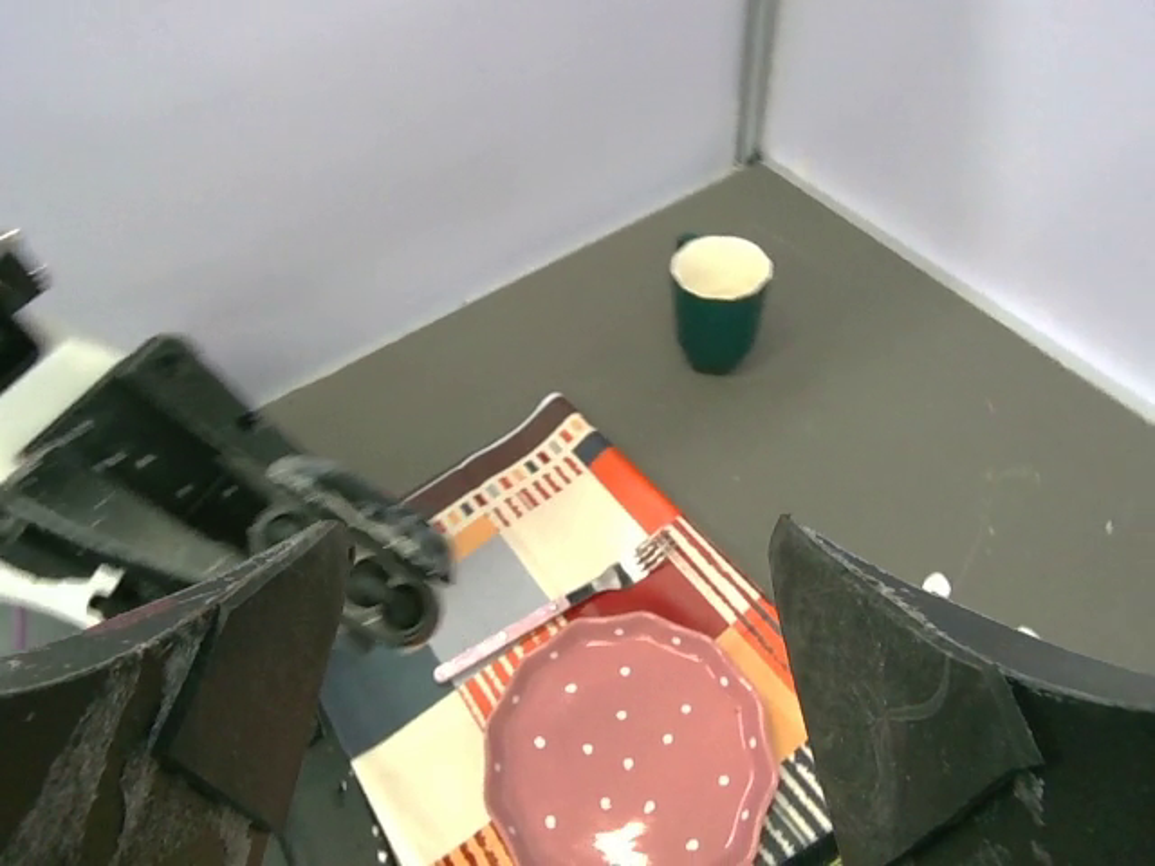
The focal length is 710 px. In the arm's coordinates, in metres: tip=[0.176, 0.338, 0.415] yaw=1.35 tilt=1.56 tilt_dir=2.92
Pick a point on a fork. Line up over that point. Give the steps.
Fork: at (639, 563)
Going straight down, the gripper lands at: (607, 853)
Offset right in the image: about 0.032 m
Offset up in the image: about 0.206 m
Image right, in the arm's axes = (cos(yaw), sin(yaw)) = (cos(1.35), sin(1.35)) = (0.219, 0.976)
Image up, in the arm's axes = (-sin(yaw), cos(yaw)) = (-0.976, 0.219)
Move = offset right * image right + offset up * image up = 0.032 * (0.219, 0.976) + 0.206 * (-0.976, 0.219) = (-0.194, 0.076) m
Goal = tip + move = (0.176, 0.338) + (-0.194, 0.076) = (-0.018, 0.414) m
Length of the move = sqrt((-0.194)^2 + 0.076^2) = 0.208 m
Already lined up (within 0.02 m)? 0.208 >= 0.02, so no
